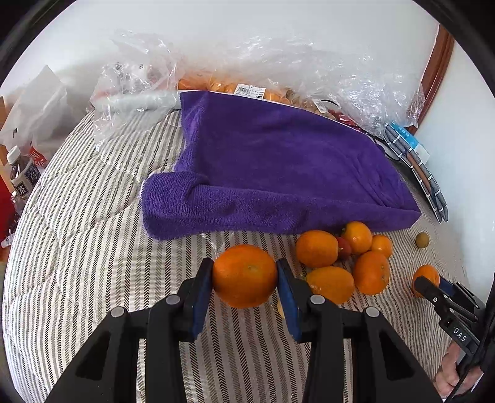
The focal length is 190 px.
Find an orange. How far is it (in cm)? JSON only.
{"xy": [244, 275], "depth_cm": 9.9}
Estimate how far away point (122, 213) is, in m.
0.145
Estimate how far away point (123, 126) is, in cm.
18.4
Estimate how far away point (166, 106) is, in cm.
22.7
